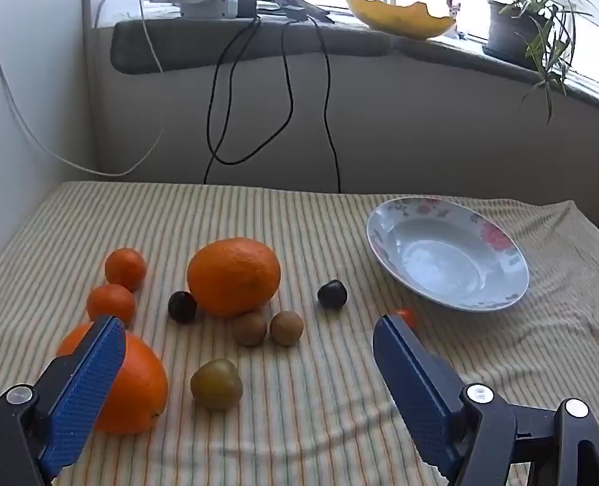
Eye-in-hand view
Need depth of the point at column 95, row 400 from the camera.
8.1 centimeters or so.
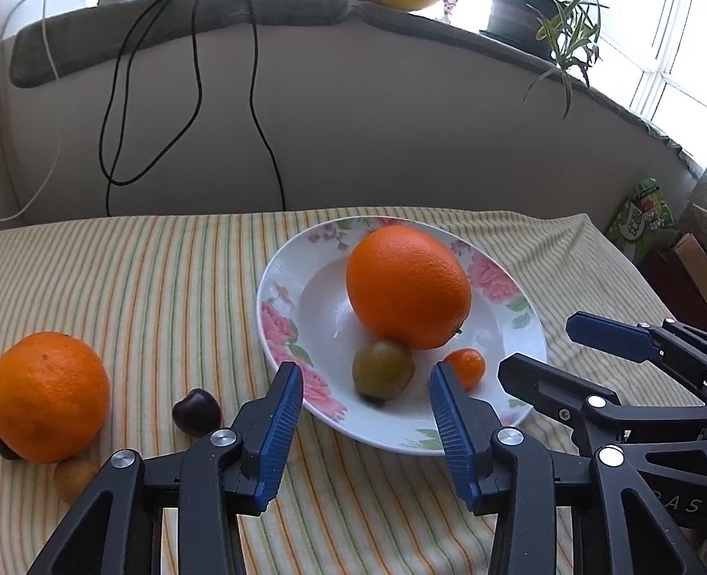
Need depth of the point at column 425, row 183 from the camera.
49.7 centimeters or so.
